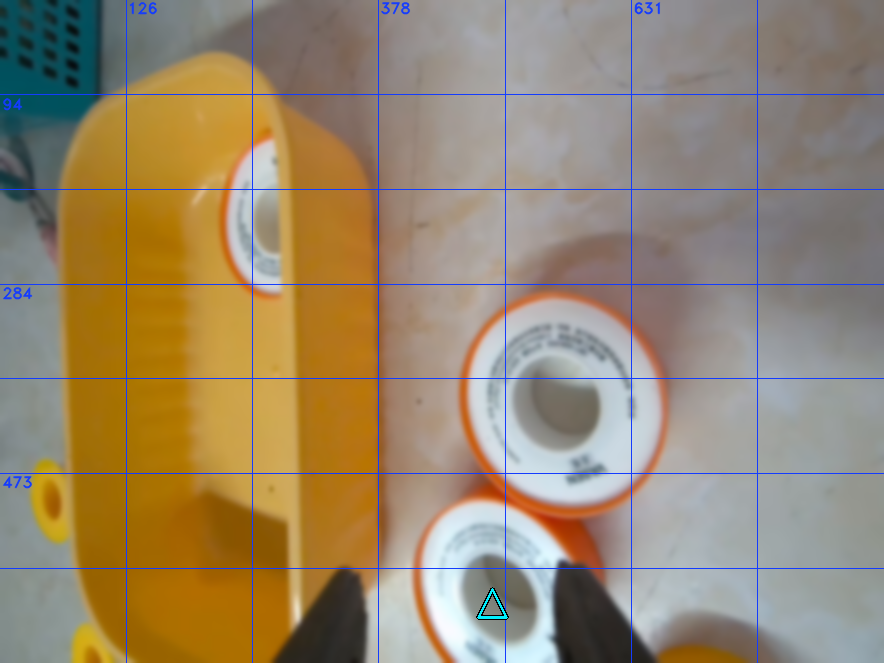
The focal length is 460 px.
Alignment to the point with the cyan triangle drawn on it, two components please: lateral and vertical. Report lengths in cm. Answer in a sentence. Getting the TCP in line with the point with the cyan triangle drawn on it takes 1.2 cm right and 8.8 cm down.
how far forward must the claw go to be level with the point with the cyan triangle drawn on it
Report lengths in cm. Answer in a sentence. The approach-axis offset between the TCP and the point with the cyan triangle drawn on it is 5.9 cm.
